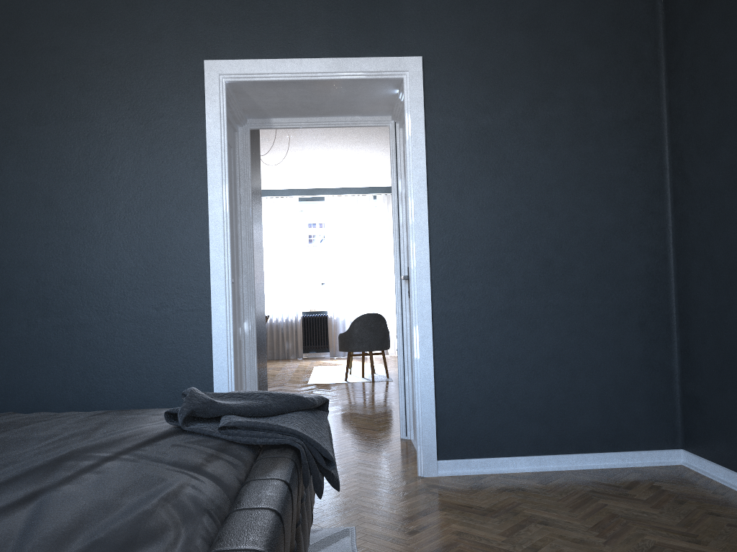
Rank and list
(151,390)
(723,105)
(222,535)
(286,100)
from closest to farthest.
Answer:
(222,535)
(723,105)
(151,390)
(286,100)

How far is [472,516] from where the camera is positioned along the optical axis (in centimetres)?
278

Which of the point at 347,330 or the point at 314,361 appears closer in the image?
the point at 347,330

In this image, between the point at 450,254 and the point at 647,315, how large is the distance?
3.76 feet

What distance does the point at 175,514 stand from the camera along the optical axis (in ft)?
3.85

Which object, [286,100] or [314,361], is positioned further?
[314,361]

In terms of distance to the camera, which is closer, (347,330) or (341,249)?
(347,330)

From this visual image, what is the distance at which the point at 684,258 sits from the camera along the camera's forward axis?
11.2ft

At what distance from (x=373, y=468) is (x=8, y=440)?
7.41 ft

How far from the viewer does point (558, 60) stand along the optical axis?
353 centimetres

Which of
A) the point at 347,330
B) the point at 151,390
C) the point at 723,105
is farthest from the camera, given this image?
the point at 347,330

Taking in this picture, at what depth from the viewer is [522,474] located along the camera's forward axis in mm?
3414

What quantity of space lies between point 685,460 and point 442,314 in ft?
5.06

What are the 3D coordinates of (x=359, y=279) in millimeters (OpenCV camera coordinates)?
(-154, -107, 10904)

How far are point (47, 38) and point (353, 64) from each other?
1643 mm

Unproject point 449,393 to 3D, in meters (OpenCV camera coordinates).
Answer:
(0.44, 0.58, 3.46)

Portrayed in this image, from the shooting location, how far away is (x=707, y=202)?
3199 mm

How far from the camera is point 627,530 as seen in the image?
2552mm

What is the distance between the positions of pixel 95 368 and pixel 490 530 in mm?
2168

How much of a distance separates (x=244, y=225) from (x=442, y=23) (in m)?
1.82

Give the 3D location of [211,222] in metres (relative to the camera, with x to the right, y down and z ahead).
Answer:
(-0.83, -0.34, 3.40)

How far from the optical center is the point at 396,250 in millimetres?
4407

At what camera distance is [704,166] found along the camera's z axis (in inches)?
126
